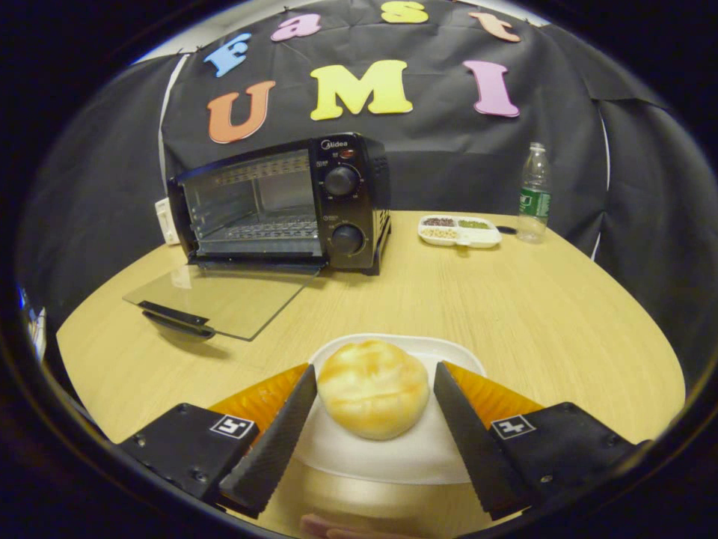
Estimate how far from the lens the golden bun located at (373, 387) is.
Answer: Approximately 12.2 cm
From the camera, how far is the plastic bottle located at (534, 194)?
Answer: Approximately 32.0 cm
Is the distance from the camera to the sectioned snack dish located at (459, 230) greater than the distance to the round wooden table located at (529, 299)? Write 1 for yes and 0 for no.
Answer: 1
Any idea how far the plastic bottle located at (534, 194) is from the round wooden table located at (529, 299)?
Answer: Approximately 23.6 cm
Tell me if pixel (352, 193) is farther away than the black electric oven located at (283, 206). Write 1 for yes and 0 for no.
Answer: 0
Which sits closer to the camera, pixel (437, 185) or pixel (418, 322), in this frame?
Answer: Pixel (418, 322)
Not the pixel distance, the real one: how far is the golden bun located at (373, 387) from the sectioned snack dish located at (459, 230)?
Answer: Approximately 37.5 cm
